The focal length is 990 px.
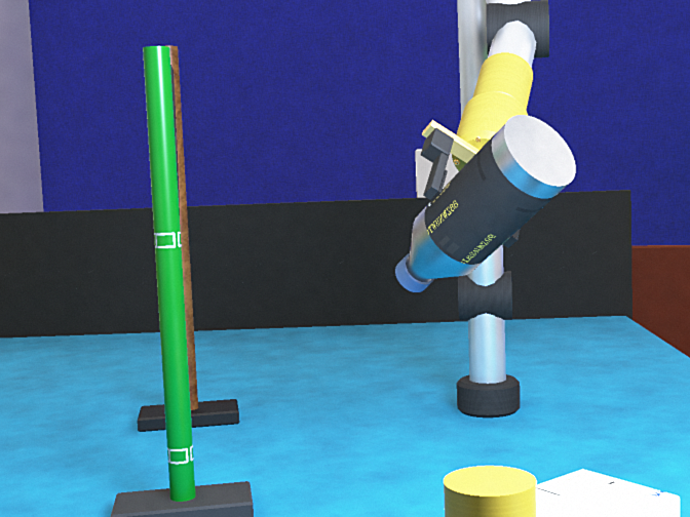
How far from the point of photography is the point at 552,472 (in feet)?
2.82

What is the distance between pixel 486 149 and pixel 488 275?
369 mm

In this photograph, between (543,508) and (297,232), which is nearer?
(543,508)

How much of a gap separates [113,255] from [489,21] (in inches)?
37.55

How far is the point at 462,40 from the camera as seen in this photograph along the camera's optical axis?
1.00m

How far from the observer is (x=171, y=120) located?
0.76 meters

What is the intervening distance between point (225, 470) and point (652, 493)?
43.5 cm

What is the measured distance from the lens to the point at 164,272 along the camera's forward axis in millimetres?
767

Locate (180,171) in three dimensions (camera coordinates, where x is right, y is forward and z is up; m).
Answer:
(-0.174, 1.051, 0.092)

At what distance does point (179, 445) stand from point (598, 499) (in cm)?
34.1

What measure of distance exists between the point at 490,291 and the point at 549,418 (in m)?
0.15

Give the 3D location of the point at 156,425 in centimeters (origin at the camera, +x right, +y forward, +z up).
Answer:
(-20.0, 105.2, -17.7)

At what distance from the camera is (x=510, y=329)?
155.9cm

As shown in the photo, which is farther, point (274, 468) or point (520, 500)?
point (274, 468)

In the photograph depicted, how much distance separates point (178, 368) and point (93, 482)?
188 mm

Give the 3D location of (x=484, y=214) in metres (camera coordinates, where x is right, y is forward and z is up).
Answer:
(0.098, 0.693, 0.031)

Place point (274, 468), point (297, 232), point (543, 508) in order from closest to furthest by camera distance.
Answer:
point (543, 508)
point (274, 468)
point (297, 232)

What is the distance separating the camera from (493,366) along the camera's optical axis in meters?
1.05

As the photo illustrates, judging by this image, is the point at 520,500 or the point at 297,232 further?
the point at 297,232

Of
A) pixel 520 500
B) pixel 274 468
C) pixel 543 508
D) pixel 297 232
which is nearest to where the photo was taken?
pixel 520 500

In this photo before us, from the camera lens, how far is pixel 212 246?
65.31 inches

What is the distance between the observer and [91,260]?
5.476ft

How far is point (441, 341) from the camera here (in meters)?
1.49
